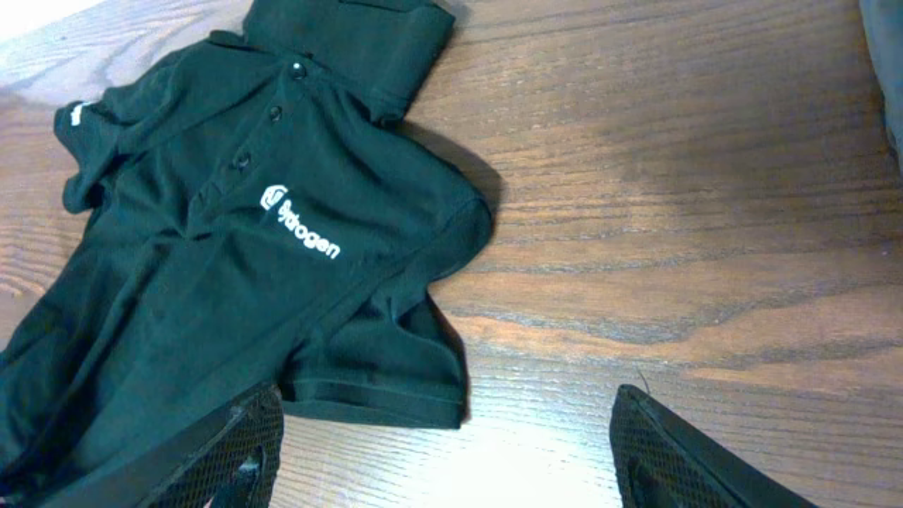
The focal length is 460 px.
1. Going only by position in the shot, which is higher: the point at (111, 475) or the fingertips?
the fingertips
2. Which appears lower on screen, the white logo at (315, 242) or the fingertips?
the fingertips
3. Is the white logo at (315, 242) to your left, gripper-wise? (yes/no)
yes
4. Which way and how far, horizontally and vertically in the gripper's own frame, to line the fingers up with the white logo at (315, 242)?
left: 9.2 cm and down: 5.4 cm
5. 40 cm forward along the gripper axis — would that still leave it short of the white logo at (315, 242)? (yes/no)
no
